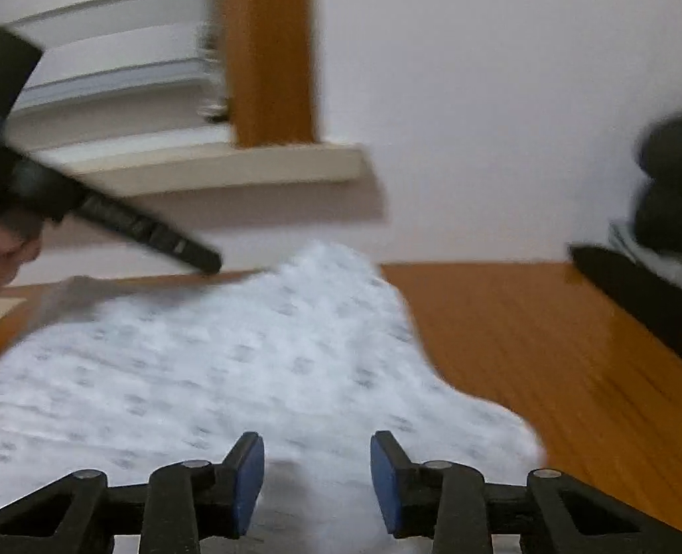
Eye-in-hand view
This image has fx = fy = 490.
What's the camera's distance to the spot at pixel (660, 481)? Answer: It's roughly 0.201 metres from the lens.
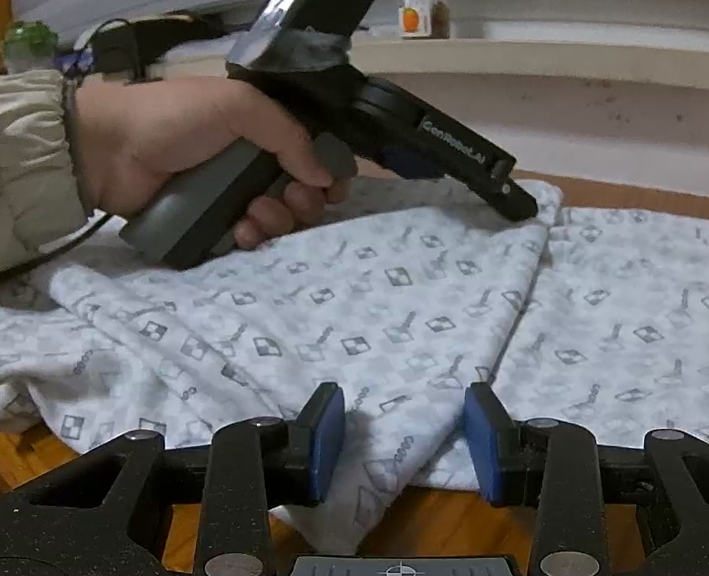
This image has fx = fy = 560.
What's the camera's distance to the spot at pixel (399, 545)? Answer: It's roughly 0.128 metres from the lens.
